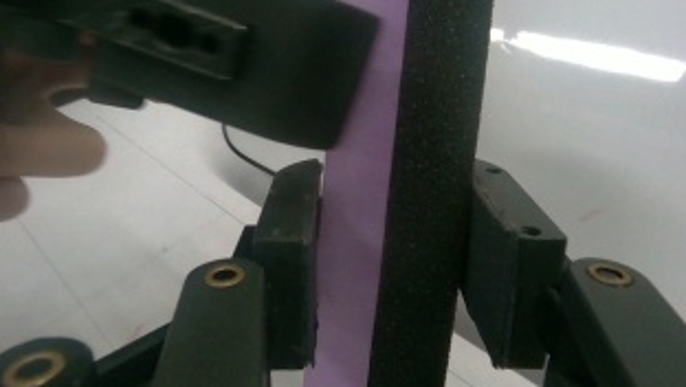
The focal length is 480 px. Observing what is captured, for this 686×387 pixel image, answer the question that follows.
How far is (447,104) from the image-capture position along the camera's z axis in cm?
7.7

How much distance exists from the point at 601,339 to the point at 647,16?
169 millimetres

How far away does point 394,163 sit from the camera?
0.256 ft

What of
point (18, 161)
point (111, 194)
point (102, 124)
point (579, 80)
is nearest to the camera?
point (18, 161)

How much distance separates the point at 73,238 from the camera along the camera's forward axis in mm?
294

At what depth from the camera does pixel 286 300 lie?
0.07 m

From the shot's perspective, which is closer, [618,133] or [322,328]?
[322,328]

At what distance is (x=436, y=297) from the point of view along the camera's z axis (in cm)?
8.1

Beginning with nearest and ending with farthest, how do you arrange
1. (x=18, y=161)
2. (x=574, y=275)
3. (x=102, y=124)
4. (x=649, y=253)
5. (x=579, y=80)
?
(x=574, y=275)
(x=18, y=161)
(x=649, y=253)
(x=579, y=80)
(x=102, y=124)

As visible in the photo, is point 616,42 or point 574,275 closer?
point 574,275

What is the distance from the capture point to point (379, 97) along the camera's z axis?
0.08 metres

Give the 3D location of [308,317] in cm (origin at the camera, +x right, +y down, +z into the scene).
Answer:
(-0.5, 1.8, 7.1)

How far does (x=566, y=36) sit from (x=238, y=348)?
0.19m

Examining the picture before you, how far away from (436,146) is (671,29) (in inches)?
5.92

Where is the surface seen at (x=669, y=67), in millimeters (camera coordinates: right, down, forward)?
(119, -46, 170)

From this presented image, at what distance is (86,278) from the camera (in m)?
0.27

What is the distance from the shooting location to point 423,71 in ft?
0.25

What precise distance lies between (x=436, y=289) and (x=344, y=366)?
0.84 inches

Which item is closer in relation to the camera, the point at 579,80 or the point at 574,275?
the point at 574,275

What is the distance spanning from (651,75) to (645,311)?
14.7 centimetres

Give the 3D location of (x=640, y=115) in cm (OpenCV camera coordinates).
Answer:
(11.0, -2.9, 17.3)

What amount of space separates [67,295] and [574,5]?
28.4 cm

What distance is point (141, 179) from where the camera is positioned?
1.111ft
